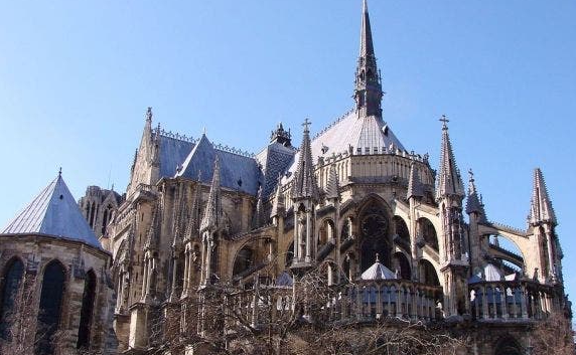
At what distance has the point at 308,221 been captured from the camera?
29.3 m

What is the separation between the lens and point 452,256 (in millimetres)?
27945

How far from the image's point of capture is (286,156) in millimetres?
52592

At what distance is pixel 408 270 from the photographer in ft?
115

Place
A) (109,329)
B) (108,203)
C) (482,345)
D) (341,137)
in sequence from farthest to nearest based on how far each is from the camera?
(108,203) > (341,137) > (109,329) > (482,345)

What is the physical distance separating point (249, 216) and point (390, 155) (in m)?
11.0

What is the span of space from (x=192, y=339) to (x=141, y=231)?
90.9 ft

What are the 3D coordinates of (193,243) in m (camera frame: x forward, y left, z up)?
(34.51, 4.20, -2.97)

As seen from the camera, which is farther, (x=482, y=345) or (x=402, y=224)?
(x=402, y=224)

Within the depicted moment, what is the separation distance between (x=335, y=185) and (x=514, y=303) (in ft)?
33.7

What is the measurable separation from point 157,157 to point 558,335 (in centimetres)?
2706

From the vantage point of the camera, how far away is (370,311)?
27.3 metres

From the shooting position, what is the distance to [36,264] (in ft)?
103

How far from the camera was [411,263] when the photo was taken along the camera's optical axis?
33.8 metres

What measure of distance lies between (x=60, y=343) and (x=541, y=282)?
58.8 ft

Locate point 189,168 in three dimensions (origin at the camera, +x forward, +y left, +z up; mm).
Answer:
(46011, 5845, 540)

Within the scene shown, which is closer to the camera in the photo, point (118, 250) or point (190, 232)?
point (190, 232)

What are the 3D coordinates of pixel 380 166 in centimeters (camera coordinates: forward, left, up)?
(3871, -462, 56)

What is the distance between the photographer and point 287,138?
58.2 m

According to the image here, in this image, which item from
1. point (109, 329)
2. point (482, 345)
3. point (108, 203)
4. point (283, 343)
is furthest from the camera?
point (108, 203)

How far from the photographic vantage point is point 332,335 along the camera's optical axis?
17.3 meters

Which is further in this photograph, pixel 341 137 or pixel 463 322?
pixel 341 137

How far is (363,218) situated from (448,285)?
10.1 meters
